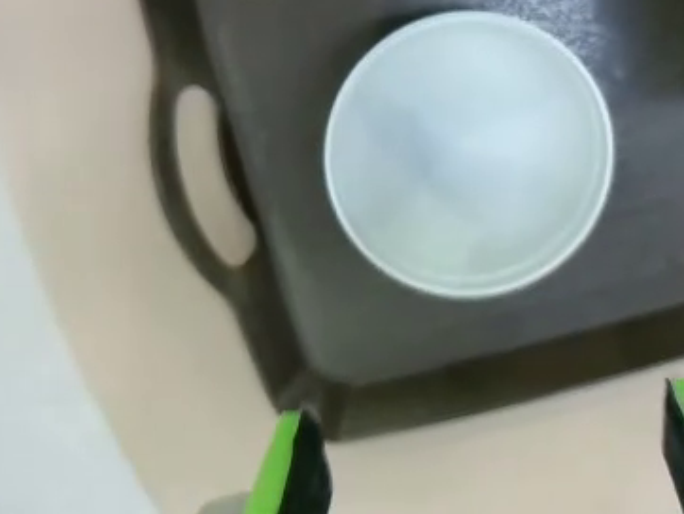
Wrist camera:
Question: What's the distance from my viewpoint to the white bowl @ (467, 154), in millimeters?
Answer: Depth: 303 mm.

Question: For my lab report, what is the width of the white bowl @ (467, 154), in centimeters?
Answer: That'd be about 12.5 cm.

